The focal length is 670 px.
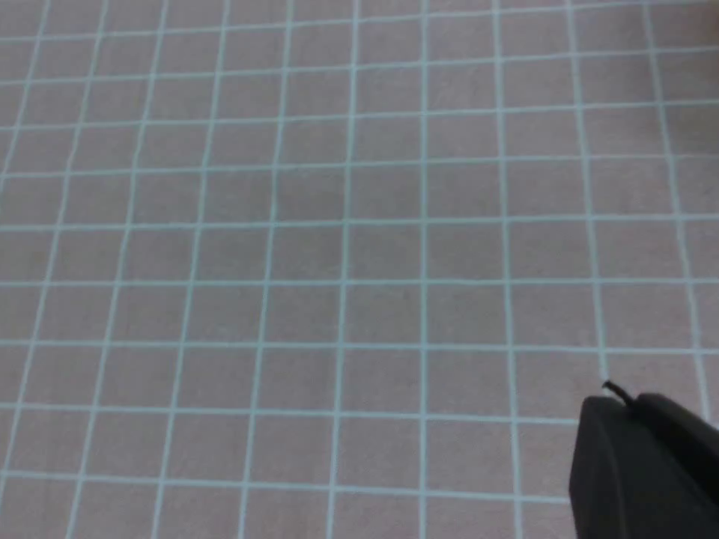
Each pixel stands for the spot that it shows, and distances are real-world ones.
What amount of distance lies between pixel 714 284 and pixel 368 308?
191 millimetres

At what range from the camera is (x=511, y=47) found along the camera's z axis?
1.480 feet

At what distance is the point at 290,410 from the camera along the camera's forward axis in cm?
38.1

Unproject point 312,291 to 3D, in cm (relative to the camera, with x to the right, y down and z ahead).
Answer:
(-2.8, 1.3, 40.7)

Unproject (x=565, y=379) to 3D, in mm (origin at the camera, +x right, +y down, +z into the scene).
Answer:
(111, 59, 363)

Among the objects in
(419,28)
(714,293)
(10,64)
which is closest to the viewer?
(714,293)

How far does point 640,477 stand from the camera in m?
0.090

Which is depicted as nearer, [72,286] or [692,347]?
[692,347]

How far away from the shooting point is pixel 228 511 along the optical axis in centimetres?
36.5

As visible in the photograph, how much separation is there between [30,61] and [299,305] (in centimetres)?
29.5

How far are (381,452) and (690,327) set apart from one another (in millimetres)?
179

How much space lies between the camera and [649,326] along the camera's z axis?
1.205 ft

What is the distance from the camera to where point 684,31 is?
0.437 metres

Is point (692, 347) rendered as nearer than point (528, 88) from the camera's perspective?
Yes

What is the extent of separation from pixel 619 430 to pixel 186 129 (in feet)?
1.364

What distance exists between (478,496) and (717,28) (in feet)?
1.081

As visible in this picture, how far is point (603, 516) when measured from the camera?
98 millimetres

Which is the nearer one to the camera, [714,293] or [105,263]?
[714,293]

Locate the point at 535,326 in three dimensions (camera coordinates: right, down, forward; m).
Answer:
(0.098, 0.032, 0.377)

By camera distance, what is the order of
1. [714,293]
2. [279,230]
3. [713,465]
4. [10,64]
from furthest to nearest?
1. [10,64]
2. [279,230]
3. [714,293]
4. [713,465]

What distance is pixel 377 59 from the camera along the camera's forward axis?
464 mm

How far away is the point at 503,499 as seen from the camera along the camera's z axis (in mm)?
345

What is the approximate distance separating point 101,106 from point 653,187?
0.372 metres
